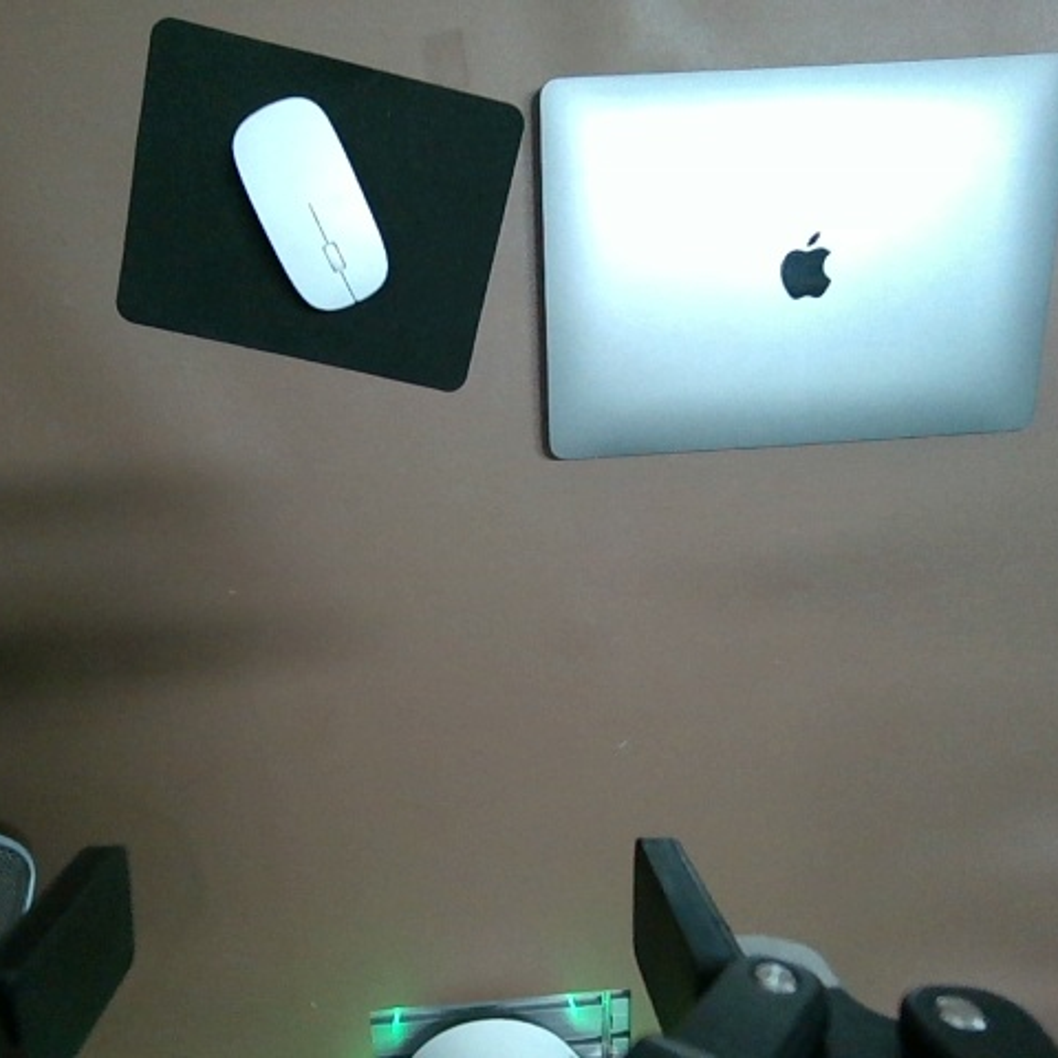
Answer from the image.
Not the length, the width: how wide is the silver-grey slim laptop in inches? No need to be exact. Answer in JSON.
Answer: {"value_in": 8}
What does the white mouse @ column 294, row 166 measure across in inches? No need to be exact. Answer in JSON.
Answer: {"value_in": 2}
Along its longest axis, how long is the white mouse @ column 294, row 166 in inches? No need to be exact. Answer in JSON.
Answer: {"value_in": 4}
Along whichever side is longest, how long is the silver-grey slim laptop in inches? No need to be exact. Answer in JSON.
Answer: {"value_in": 12}
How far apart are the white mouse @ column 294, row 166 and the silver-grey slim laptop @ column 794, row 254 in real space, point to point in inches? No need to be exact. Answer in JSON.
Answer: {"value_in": 11}
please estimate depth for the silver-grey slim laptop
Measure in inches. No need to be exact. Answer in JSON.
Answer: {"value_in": 19}
